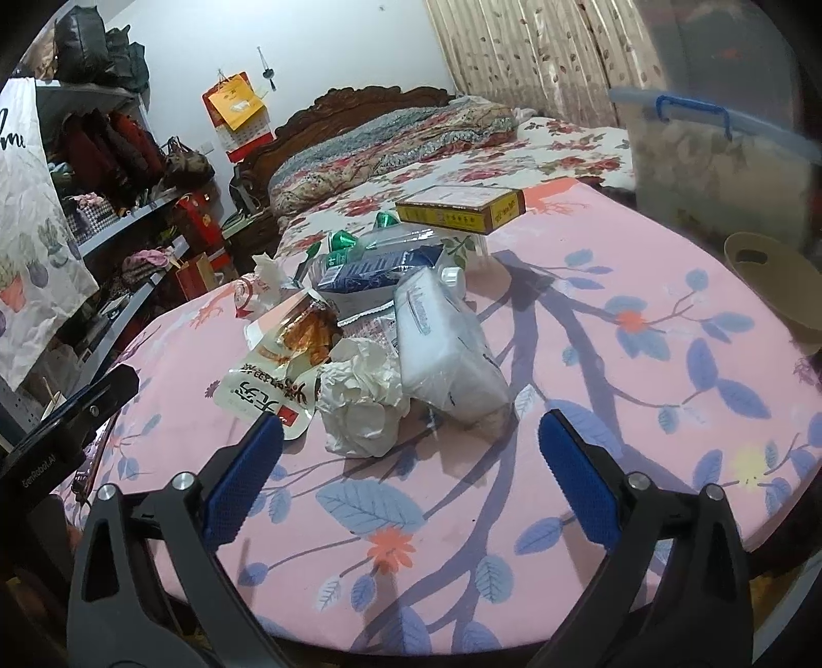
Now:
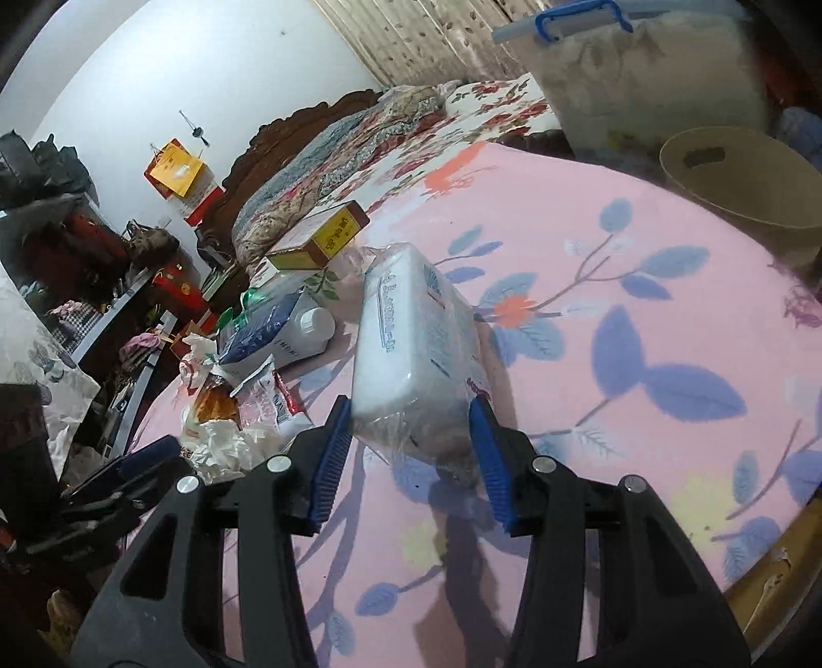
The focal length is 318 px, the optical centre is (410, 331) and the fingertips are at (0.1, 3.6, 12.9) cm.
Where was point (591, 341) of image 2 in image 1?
[686, 355]
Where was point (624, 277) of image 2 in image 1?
[703, 321]
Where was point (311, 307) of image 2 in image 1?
[451, 264]
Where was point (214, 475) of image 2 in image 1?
[351, 399]
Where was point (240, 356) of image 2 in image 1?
[351, 289]
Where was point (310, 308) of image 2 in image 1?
[451, 265]
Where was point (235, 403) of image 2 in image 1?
[334, 334]
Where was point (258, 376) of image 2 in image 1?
[380, 313]
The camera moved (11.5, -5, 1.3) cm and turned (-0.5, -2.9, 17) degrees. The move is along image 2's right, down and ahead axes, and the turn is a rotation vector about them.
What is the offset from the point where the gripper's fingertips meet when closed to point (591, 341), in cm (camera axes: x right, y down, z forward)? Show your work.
Same point in image 1: (686, 355)
Lens distortion: too large to triangulate
Estimated depth ≈ 14.4 cm
Right of the camera ≈ 9.2 cm
Down from the camera ≈ 0.6 cm
Offset = (right, down, depth) - fingertips = (9.2, 0.6, 14.4) - (0.1, 3.6, 12.9) = (9.1, -3.0, 1.5) cm
Between the fingers? no
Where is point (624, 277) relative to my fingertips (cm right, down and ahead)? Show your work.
Same point in image 1: (703, 321)
Lens distortion: too large to triangulate
Estimated depth ≈ 15.4 cm
Right of the camera ≈ 12.6 cm
Down from the camera ≈ -3.2 cm
Offset = (right, down, depth) - fingertips = (12.6, -3.2, 15.4) - (0.1, 3.6, 12.9) = (12.5, -6.8, 2.5) cm
Between the fingers? no
